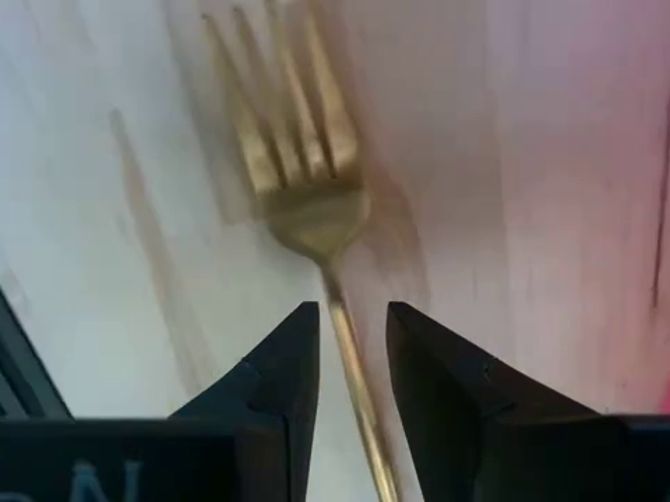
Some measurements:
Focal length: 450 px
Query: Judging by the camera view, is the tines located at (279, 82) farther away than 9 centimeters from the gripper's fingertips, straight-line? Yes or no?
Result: No
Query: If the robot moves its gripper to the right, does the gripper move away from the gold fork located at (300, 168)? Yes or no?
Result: Yes
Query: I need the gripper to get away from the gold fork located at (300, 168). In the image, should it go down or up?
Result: down
